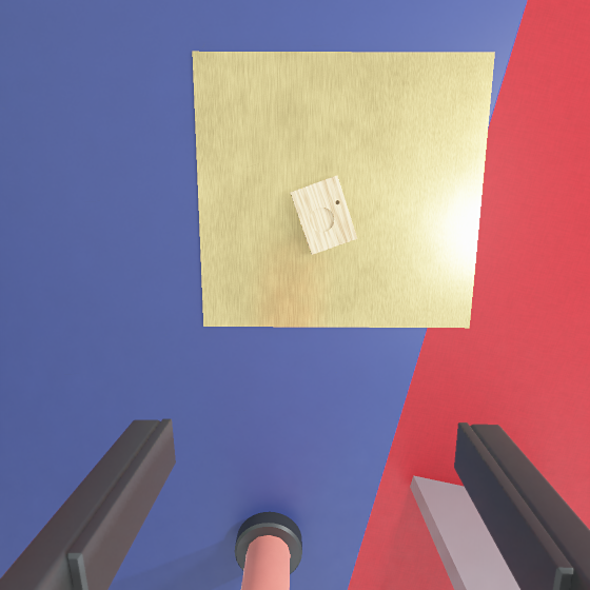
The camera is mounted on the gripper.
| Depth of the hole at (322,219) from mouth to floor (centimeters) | 0.3 |
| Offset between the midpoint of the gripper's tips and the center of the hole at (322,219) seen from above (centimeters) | 6.3 |
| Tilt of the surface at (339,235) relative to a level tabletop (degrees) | 0 |
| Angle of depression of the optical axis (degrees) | 79 |
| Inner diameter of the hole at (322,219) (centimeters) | 2.7 |
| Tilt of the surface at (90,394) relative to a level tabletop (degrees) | 0 |
